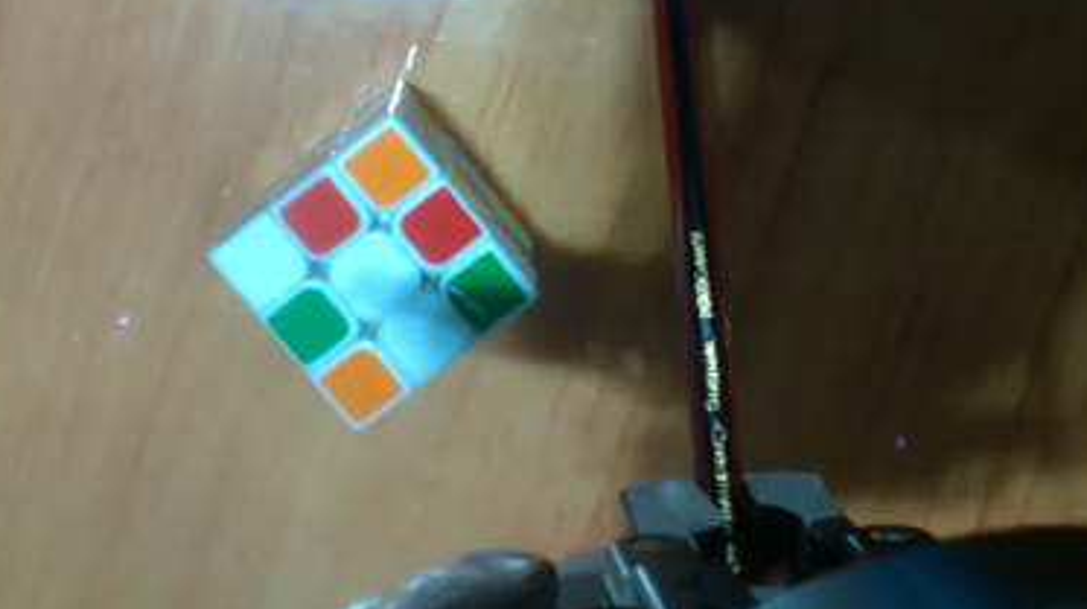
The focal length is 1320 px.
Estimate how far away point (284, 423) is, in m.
0.37
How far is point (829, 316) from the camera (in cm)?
36.3
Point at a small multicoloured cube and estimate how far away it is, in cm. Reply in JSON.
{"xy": [380, 260], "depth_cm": 30.0}
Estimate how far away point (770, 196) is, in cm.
35.5
